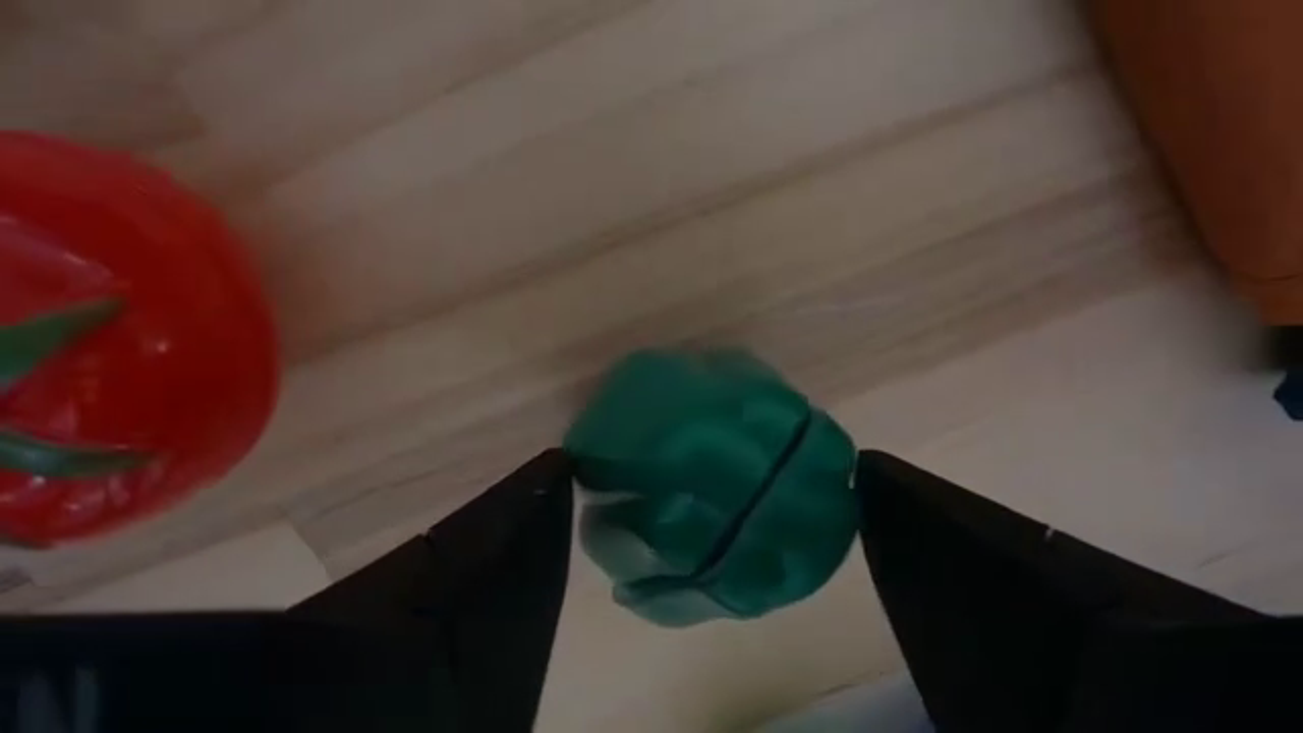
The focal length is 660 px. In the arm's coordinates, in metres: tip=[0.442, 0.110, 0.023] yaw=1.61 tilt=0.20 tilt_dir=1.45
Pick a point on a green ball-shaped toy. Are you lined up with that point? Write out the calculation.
Green ball-shaped toy: at (713, 459)
Where the gripper would land: (716, 487)
Gap right in the picture ~ -0.004 m
Gap up in the picture ~ 0.010 m
Picture right, in the arm's axes = (cos(yaw), sin(yaw)) = (cos(1.61), sin(1.61)) = (-0.039, 0.999)
Picture up, in the arm's axes = (-sin(yaw), cos(yaw)) = (-0.999, -0.039)
Move = gap right * picture right + gap up * picture up = -0.004 * (-0.039, 0.999) + 0.010 * (-0.999, -0.039) = (-0.010, -0.004) m
Target = tip + move = (0.442, 0.110) + (-0.010, -0.004) = (0.432, 0.106) m
Distance to move = sqrt((-0.010)**2 + (-0.004)**2) = 0.011 m
Lined up (within 0.02 m)? 0.011 < 0.02, so yes
